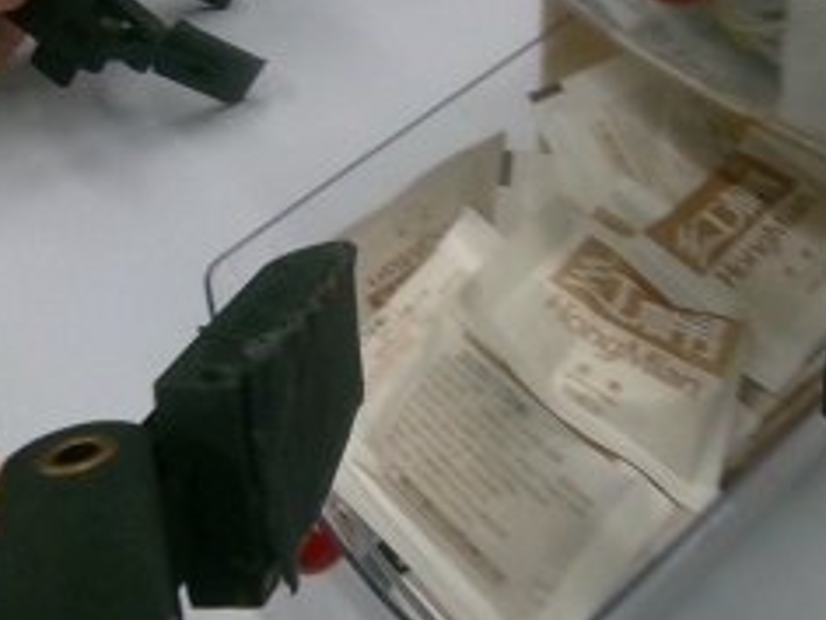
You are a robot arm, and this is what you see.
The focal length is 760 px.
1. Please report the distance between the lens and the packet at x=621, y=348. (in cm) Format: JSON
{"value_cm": 16.4}
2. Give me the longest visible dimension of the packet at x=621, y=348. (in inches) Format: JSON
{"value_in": 2.5}
